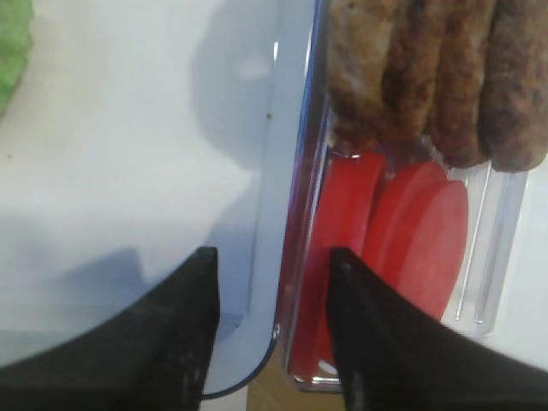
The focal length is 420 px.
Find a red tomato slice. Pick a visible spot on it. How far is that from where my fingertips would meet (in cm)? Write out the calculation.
Where the fingertips would meet: at (274, 278), depth: about 12.2 cm
Red tomato slice: at (353, 179), depth: about 14.0 cm
Forward = object depth - fingertip depth = 14.0 - 12.2 = 1.8 cm
Right of the fingertips: about 2.6 cm
Down from the fingertips: about -3.0 cm
Straight-line distance = sqrt(forward^2 + right^2 + down^2) = sqrt(1.8^2 + 2.6^2 + (-3.0)^2) = 4.4 cm
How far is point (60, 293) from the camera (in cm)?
17.5
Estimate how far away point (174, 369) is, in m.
0.074
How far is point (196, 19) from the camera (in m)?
0.174
